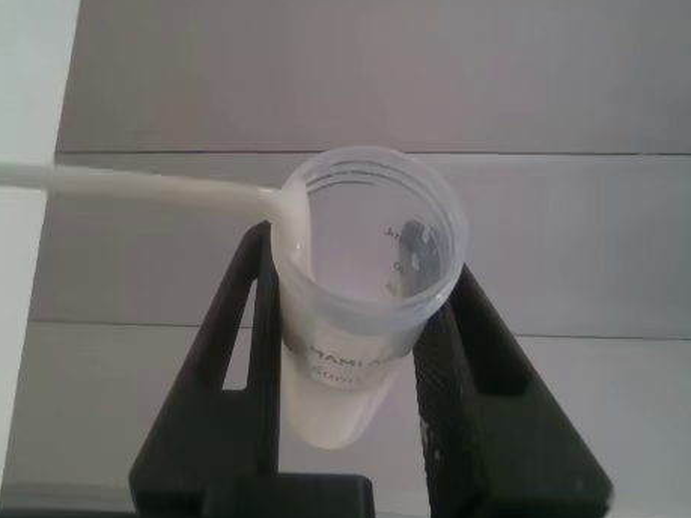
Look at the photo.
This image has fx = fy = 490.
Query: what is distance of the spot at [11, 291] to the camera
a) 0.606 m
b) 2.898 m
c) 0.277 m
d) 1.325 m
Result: c) 0.277 m
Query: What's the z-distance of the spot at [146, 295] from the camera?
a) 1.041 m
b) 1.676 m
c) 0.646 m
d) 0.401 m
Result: a) 1.041 m
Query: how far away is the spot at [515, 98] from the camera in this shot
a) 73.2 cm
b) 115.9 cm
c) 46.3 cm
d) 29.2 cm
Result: b) 115.9 cm
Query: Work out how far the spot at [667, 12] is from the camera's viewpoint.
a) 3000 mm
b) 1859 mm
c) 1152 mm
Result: c) 1152 mm
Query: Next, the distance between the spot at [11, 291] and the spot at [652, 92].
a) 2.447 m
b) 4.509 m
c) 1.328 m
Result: c) 1.328 m
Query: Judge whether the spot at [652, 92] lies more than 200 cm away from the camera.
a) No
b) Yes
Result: a) No
